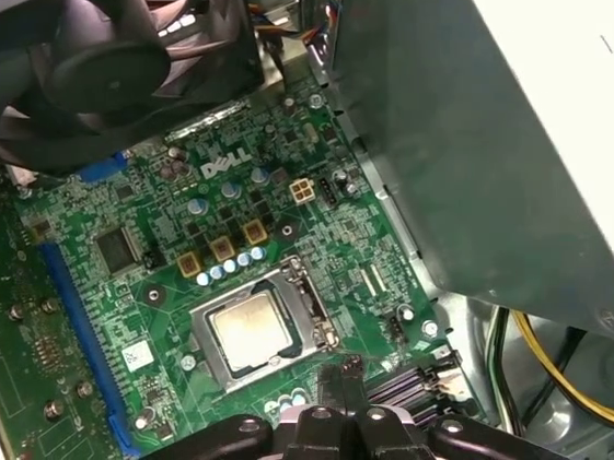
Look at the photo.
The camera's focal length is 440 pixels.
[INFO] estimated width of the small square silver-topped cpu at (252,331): 33 mm
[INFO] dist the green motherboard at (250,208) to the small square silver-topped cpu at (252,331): 62 mm
